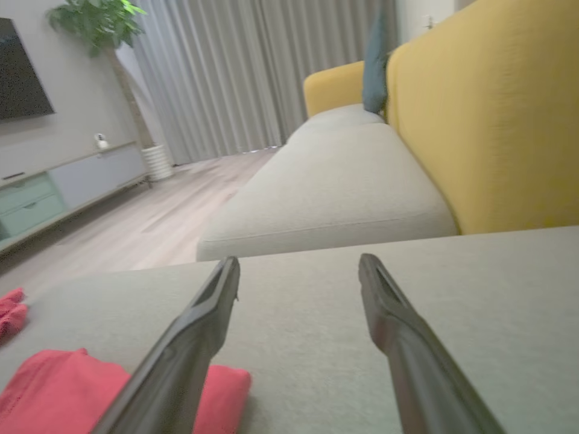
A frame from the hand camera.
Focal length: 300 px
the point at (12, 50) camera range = 2283mm
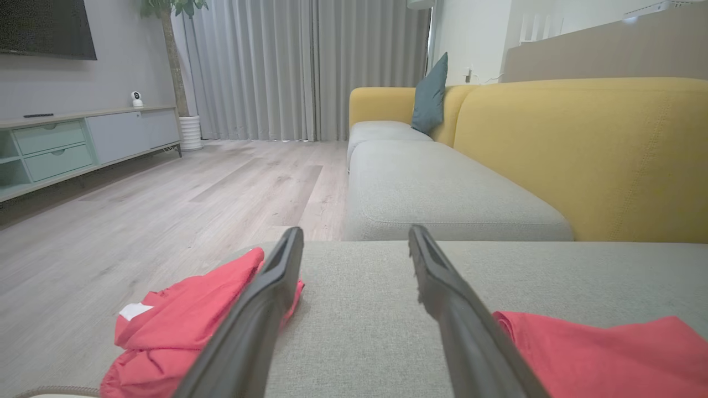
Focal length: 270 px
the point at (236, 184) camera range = 1947mm
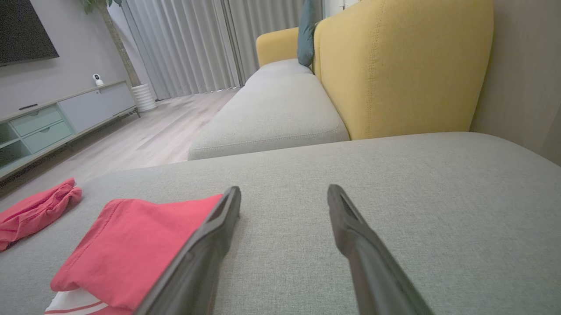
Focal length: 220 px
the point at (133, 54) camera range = 3379mm
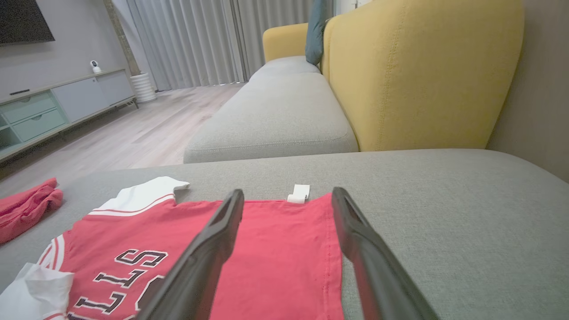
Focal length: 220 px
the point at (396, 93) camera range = 501mm
